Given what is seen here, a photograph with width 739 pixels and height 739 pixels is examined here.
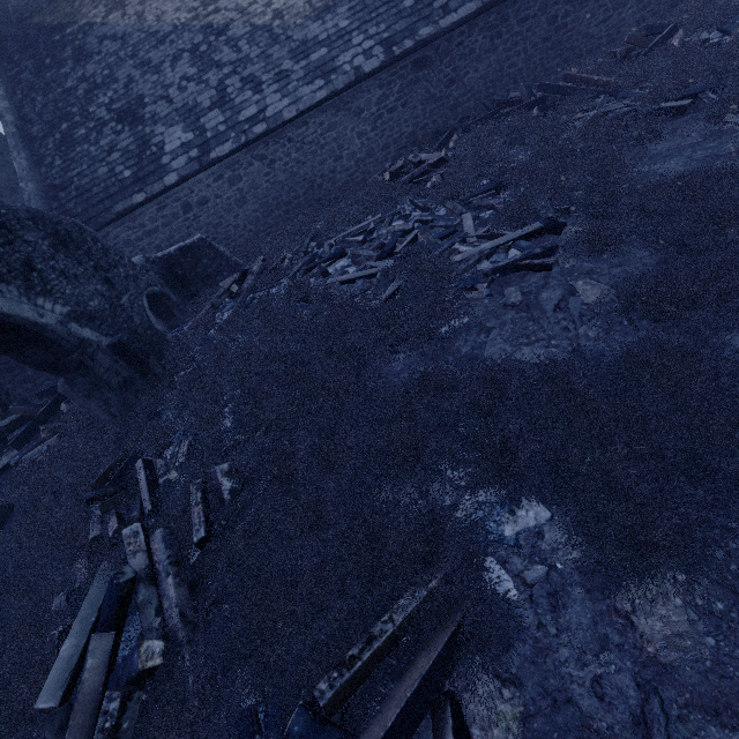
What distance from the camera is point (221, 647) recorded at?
337 cm

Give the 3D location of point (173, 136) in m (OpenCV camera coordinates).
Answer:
(-5.95, -7.07, 11.23)

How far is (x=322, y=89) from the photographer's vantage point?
10750 millimetres

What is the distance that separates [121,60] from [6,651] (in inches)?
610

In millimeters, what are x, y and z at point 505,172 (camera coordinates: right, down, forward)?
(2981, -4325, 8117)

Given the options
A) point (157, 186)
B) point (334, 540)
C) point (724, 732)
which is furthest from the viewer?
point (157, 186)

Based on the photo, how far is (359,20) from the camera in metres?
10.8

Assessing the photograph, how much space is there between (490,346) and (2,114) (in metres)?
16.9

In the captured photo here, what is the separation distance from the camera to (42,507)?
624 cm

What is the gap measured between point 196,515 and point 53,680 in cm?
181

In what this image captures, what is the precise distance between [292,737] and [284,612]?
0.89m

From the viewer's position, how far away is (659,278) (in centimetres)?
432

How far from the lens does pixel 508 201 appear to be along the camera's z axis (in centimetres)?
721

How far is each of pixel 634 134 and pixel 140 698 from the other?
1120 cm

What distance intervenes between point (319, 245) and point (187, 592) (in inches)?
335

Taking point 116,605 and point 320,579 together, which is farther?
point 116,605

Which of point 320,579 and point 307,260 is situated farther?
point 307,260

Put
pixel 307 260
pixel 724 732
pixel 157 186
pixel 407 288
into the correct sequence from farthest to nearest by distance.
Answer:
pixel 157 186
pixel 307 260
pixel 407 288
pixel 724 732

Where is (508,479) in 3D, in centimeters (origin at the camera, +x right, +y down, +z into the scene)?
(124, 99, 330)

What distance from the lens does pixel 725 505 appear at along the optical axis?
2836 millimetres

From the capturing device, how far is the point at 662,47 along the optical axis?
30.8ft

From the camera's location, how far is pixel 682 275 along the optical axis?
4004mm
